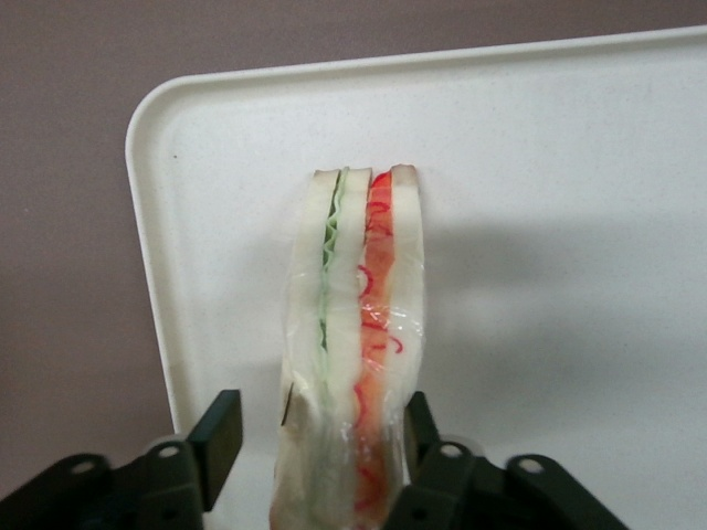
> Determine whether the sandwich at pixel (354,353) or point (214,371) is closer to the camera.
sandwich at pixel (354,353)
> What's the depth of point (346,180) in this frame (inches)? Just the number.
7.3
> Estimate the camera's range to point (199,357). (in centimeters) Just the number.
22.0
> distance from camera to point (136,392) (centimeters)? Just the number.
23.0
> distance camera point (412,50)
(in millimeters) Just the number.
187
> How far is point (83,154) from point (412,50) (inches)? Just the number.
6.4
